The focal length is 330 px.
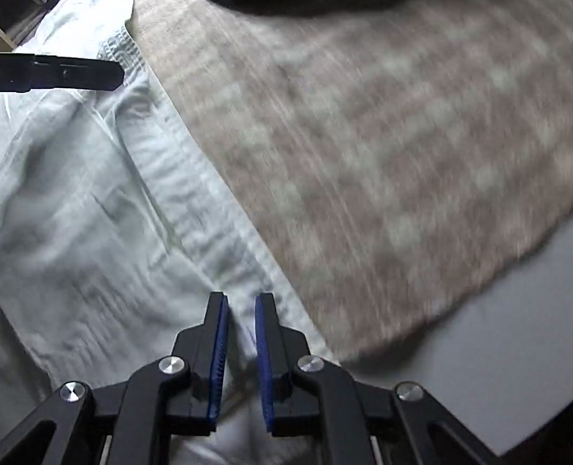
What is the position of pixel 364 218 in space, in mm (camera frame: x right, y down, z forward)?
(31, -5, 126)

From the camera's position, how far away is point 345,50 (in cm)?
15.1

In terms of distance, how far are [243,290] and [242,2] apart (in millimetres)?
185

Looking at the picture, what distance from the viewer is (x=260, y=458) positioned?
0.353ft

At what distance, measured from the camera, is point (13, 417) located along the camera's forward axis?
0.13 metres

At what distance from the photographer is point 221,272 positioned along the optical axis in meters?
0.13

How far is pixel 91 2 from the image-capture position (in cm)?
24.5

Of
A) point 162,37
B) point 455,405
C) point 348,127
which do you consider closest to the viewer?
point 455,405

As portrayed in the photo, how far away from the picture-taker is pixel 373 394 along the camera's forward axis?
77 millimetres

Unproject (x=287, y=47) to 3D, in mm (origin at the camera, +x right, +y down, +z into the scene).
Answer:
(3, -100, 157)

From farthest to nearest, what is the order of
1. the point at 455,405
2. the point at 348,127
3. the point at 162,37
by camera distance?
the point at 162,37 → the point at 348,127 → the point at 455,405

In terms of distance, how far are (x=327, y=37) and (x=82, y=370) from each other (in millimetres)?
222

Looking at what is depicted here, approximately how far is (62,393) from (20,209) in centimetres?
17.4

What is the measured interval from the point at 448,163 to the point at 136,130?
15.9 centimetres

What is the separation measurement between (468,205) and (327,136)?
0.07 metres

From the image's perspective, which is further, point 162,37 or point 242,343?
point 162,37

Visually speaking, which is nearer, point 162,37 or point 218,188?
point 218,188

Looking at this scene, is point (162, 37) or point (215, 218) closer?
point (215, 218)

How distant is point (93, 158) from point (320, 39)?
14.9cm

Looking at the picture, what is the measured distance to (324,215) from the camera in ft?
0.42

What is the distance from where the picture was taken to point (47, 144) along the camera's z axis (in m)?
0.18

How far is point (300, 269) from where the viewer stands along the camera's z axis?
0.13 metres

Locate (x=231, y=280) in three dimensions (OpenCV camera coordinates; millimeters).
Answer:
(-22, 20, 131)
